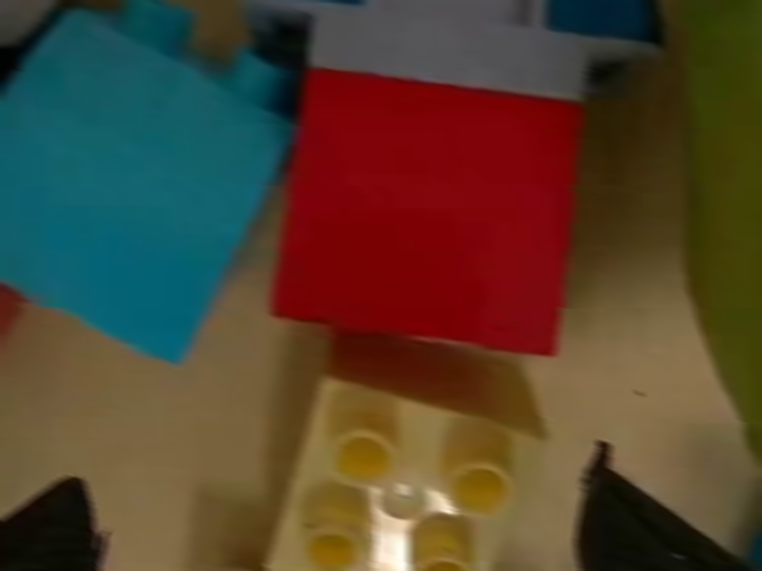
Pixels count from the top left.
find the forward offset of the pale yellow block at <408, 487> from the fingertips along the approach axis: 0.8 centimeters
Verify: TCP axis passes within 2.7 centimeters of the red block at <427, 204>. no
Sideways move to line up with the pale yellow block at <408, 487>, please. 1.0 centimeters to the right
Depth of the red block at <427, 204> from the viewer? 8.0 centimeters
